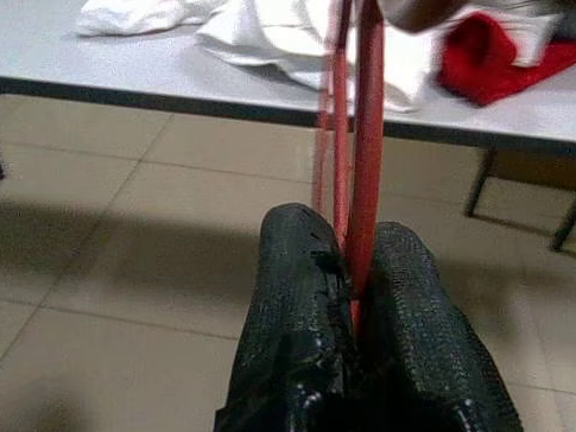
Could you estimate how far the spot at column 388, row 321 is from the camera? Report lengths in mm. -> 64
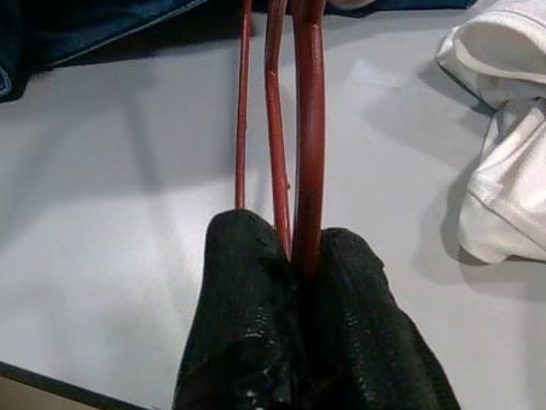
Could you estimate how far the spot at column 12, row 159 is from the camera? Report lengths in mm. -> 224
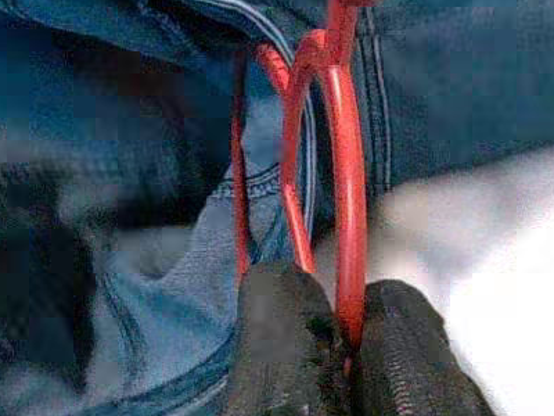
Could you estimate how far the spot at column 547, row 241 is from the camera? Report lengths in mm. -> 224
